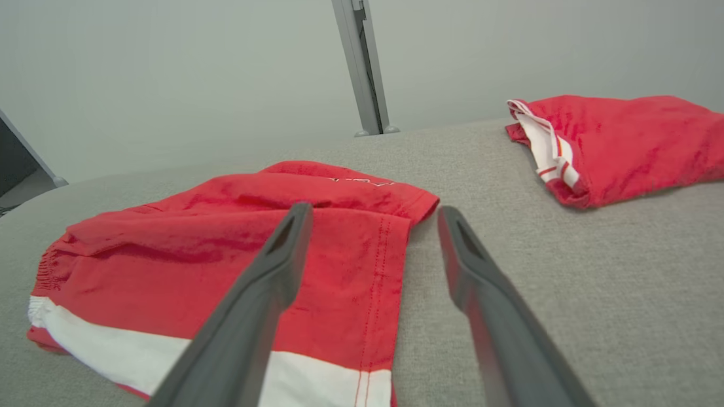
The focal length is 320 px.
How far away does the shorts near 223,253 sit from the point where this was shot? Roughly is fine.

From the viewpoint of this photo, the shorts near 223,253 is 23 centimetres away.

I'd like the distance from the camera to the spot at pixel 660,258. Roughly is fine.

Looking through the camera, the spot at pixel 660,258 is about 20 centimetres away.

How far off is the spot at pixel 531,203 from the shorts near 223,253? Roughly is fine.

The 3D distance between the shorts near 223,253 and the spot at pixel 531,203 comes to 24 centimetres.

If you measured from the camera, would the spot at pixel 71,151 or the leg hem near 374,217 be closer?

Between the spot at pixel 71,151 and the leg hem near 374,217, the one closer to the camera is the leg hem near 374,217.

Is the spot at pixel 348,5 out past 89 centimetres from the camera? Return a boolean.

False

